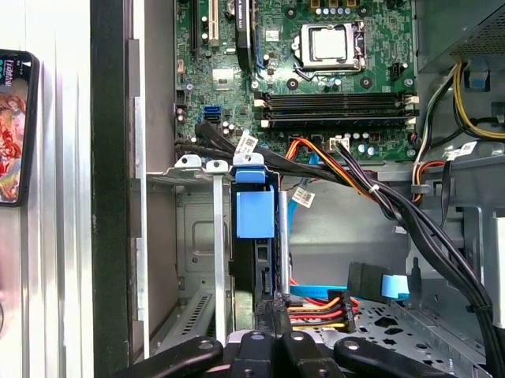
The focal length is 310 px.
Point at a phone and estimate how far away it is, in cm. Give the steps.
Location: (20, 66)
Opposite edges: (19, 51), (19, 205)
Apparent span = 205 - 51 = 154 px
Real span: about 16.4 cm
Depth = focal length * real span / apparent span = 310 * 16.4 / 154 = 33.0 cm
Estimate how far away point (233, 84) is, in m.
0.318
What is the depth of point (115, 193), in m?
0.160
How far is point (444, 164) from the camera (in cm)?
28.0
